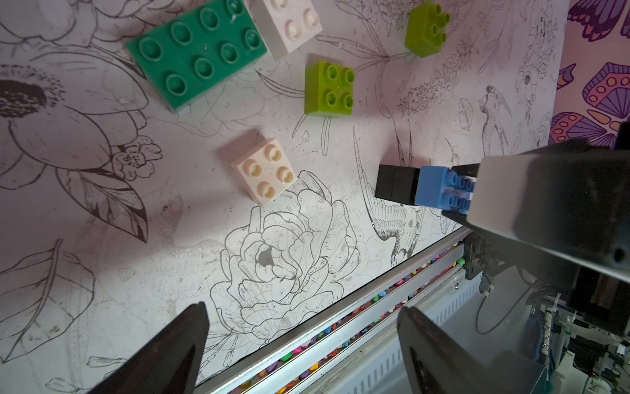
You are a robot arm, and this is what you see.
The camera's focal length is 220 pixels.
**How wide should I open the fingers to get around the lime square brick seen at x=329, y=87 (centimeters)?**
Approx. 3.6 centimeters

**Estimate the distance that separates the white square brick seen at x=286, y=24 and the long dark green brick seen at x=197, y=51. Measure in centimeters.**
Approx. 5.6 centimeters

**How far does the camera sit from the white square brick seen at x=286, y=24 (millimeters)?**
Approx. 134 millimeters

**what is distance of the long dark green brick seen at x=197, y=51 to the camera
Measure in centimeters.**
Approx. 11.4 centimeters

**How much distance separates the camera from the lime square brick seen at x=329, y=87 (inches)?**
Approx. 6.2 inches

